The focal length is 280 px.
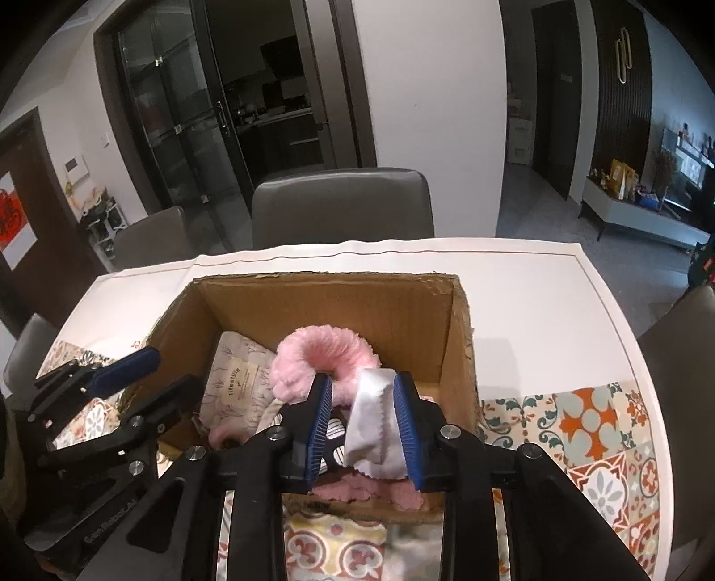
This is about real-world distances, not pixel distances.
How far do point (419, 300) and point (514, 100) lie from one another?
3.628m

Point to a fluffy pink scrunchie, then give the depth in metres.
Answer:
(326, 358), 0.208 metres

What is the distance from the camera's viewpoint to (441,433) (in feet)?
0.264

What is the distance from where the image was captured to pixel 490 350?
299 millimetres

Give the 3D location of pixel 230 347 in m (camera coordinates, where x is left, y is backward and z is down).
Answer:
(0.131, -0.252, 0.039)

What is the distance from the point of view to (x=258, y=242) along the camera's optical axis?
54.9 centimetres

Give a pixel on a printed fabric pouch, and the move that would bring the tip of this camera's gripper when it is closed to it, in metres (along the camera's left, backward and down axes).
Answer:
(239, 385), offset (0.120, -0.115, 0.039)

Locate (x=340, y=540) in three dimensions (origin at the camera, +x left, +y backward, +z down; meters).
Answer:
(0.019, -0.183, 0.210)

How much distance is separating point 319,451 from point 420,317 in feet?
0.453

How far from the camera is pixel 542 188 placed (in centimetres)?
213.9

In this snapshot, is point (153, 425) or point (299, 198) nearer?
point (153, 425)

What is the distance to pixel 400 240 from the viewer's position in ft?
1.534

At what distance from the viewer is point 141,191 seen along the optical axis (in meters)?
1.278

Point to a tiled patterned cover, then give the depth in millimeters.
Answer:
[581, 429], 206 millimeters

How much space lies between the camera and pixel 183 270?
531 millimetres

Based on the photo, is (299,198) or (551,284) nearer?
(551,284)

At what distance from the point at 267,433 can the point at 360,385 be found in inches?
4.31

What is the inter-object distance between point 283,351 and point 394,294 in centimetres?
8.9

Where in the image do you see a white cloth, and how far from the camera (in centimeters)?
(376, 429), 17.3 centimeters

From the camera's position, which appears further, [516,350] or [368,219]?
[368,219]

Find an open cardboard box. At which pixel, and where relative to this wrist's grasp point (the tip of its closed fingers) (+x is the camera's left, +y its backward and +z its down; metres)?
[340,300], offset (0.017, -0.076, -0.042)

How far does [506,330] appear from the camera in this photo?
1.029 feet
